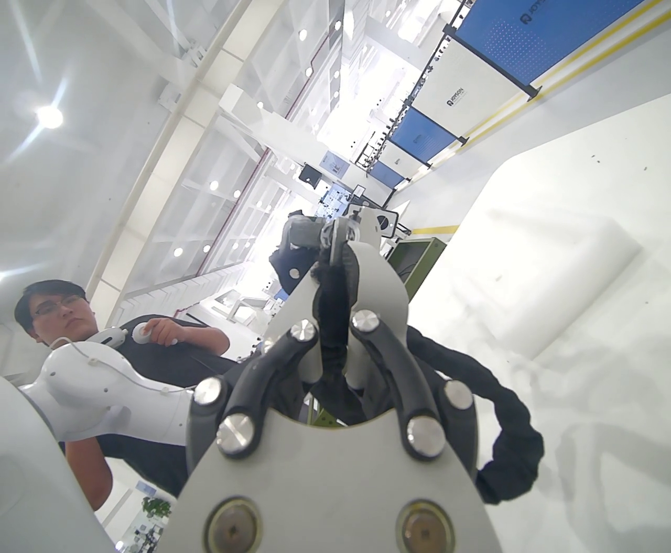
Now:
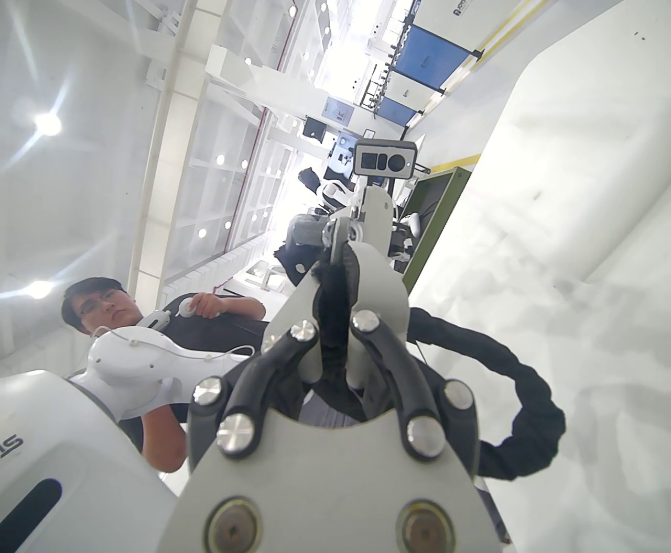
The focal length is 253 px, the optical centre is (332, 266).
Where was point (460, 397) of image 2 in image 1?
on the gripper
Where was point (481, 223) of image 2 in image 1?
[451, 292]
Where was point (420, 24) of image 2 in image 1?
[417, 107]
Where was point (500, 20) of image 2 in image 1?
[485, 115]
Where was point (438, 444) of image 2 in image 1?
on the gripper
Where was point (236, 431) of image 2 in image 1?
on the gripper
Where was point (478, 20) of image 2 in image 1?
[467, 113]
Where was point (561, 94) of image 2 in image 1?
[526, 195]
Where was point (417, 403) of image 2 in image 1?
on the gripper
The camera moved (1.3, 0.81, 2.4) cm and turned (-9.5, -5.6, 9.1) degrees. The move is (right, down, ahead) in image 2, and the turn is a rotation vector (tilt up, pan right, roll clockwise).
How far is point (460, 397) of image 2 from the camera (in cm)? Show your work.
In image 1: it moves with the camera, so can't triangulate
Depth ≈ 6.8 cm
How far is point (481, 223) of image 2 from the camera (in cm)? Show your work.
In image 1: (451, 292)
Lens distortion: small
Corrected for the turn = (451, 292) rotated by (9.5, 5.6, -9.1) degrees = (483, 228)
Parallax in y = 228 - 223 = 5 px, too small to triangulate
Depth ≈ 43.1 cm
